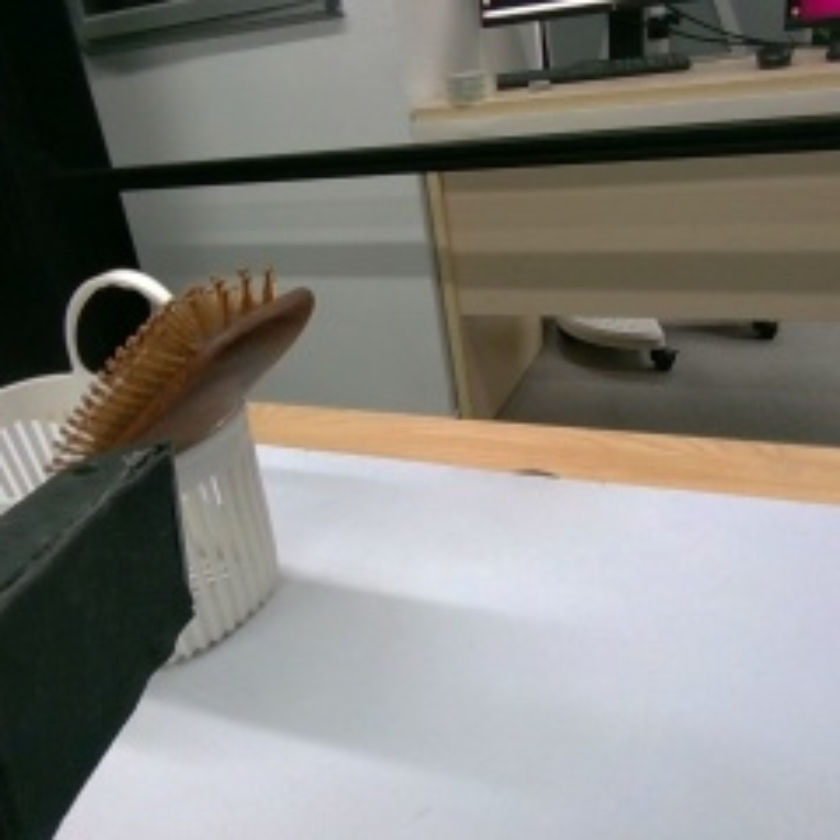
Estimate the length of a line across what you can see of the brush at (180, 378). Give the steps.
Real span ≈ 4.5 cm
Opposite edges: (135, 333), (222, 419)
Span in the image = √((222 − 135)² + (419 − 333)²) = 122 px
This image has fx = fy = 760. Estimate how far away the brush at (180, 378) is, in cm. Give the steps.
Depth = focal length × real span ÷ span in the image = 760 × 4.5 ÷ 122 = 28.0 cm
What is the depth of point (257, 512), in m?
0.357
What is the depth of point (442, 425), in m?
0.568
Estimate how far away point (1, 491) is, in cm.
39.4
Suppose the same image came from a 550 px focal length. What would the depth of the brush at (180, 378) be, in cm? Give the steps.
Depth = focal length × real span ÷ span in the image = 550 × 4.5 ÷ 122 = 20.3 cm
